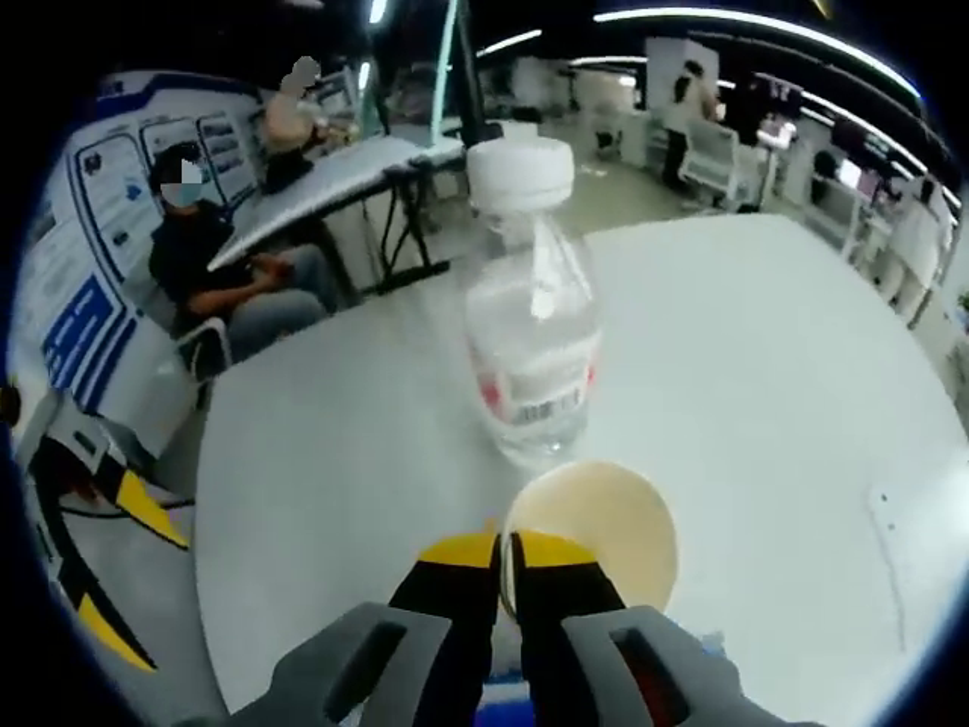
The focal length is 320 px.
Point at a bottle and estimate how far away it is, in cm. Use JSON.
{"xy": [530, 299], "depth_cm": 9.8}
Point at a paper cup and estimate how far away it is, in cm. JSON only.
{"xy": [600, 506], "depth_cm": 11.0}
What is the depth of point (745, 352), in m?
0.241
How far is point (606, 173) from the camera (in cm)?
276.8
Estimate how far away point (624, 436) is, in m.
0.206
